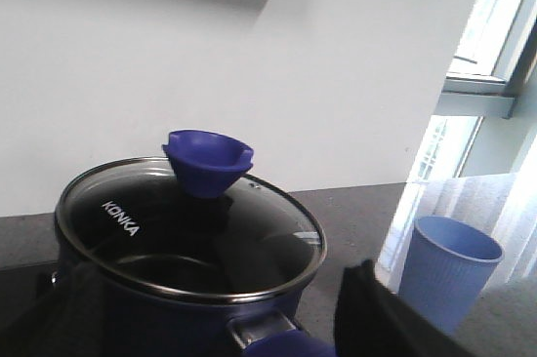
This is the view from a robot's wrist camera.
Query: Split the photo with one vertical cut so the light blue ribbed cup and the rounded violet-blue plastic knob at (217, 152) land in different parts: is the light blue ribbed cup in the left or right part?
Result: right
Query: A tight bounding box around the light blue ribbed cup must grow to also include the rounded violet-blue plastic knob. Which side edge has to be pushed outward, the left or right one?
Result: left
